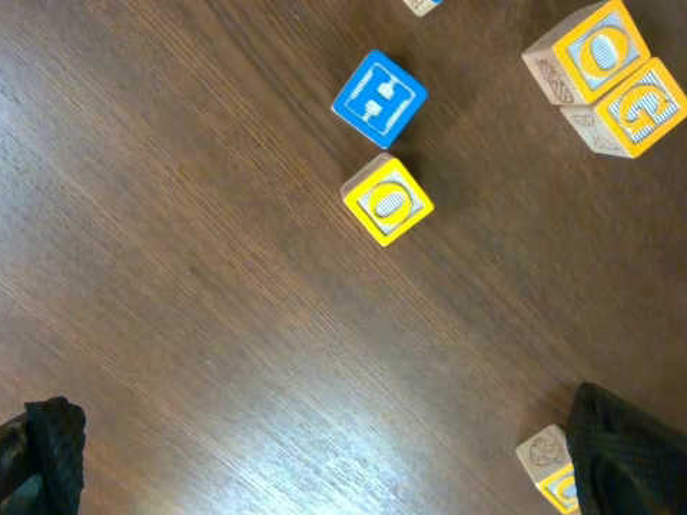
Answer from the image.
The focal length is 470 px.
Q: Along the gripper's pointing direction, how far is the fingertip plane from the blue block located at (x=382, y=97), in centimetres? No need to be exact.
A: 13 cm
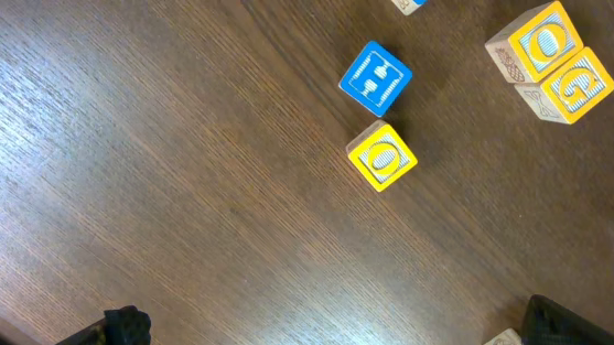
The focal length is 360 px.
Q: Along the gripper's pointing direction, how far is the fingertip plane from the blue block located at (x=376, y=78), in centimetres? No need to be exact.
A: 13 cm
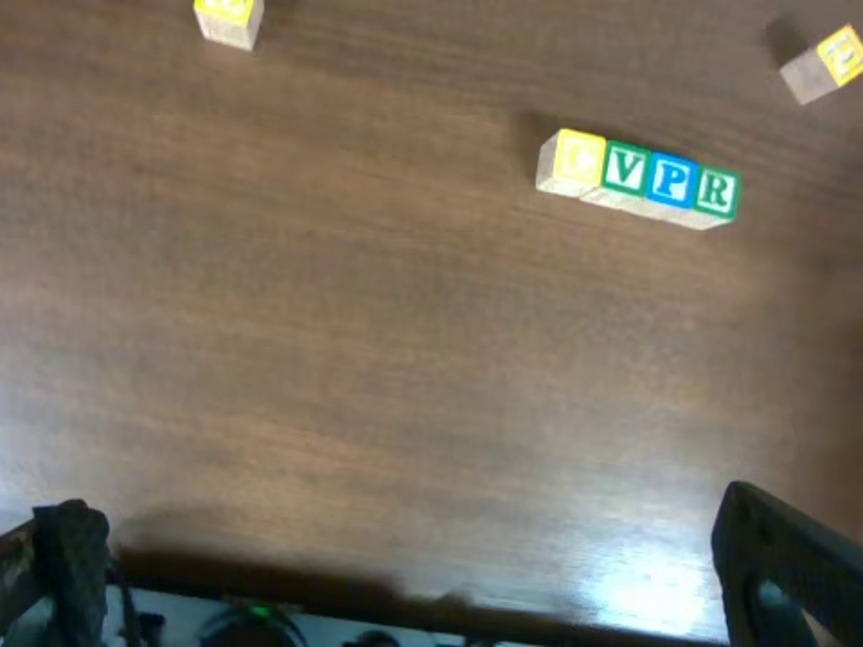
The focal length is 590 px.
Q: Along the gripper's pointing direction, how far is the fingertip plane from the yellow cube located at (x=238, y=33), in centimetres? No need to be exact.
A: 30 cm
